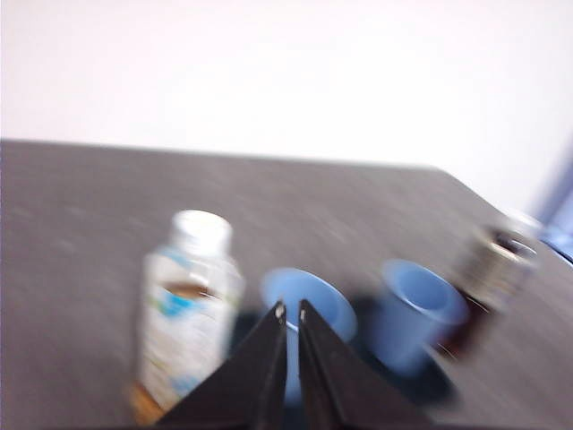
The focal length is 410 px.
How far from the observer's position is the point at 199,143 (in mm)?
820

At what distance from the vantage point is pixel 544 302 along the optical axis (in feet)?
2.48

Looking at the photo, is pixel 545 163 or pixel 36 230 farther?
pixel 545 163

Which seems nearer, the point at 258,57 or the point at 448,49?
the point at 258,57

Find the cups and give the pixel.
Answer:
(416, 305)

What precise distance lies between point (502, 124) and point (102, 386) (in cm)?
126.5

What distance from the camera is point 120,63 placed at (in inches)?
26.25

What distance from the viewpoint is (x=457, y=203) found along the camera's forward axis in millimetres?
1019

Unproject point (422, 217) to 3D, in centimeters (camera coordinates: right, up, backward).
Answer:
(28.4, -0.4, -89.7)

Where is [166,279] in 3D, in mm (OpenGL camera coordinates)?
(-88, -44, -284)

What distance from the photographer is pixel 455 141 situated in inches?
46.88

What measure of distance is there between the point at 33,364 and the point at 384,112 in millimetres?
866

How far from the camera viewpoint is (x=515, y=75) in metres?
1.14

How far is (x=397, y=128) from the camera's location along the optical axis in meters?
1.05

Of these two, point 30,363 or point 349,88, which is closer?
point 30,363

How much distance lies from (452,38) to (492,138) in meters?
0.44

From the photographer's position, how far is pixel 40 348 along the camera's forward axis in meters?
0.40

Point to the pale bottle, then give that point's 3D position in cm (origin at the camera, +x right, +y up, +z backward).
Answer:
[189,313], at (-7.4, -7.0, -29.0)

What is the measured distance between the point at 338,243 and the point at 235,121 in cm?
33.1
